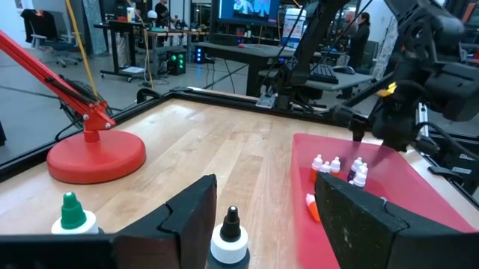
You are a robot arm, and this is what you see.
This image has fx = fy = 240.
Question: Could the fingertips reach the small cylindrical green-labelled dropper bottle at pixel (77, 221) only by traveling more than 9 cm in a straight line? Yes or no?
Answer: yes

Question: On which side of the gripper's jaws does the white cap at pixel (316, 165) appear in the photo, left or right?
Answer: right

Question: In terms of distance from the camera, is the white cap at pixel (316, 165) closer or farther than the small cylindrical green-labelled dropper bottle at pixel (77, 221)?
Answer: farther

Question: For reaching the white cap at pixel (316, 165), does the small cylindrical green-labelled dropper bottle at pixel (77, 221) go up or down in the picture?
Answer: up

